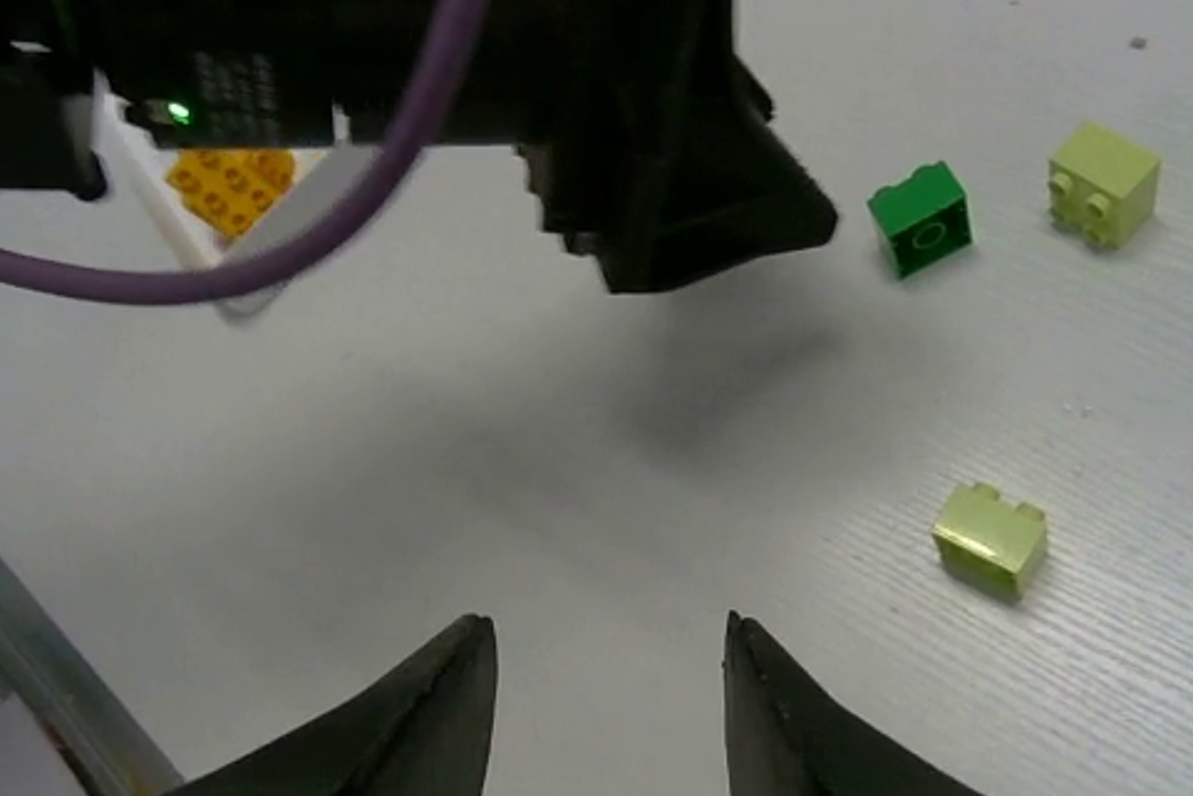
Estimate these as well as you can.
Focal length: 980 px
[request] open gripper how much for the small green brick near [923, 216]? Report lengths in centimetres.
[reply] Best guess: 3.2 cm.
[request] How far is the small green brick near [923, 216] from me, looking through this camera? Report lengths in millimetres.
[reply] Estimated at 356 mm.
